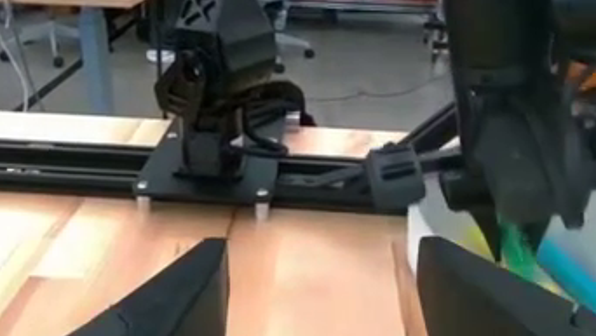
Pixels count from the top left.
The camera is separated from pixel column 201, row 9 by four hundred forty-seven millimetres.
Pixel column 293, row 162 appears at a camera distance of five hundred fifty-two millimetres.
Looking at pixel column 128, row 4 and pixel column 209, row 28, the one further back is pixel column 128, row 4.
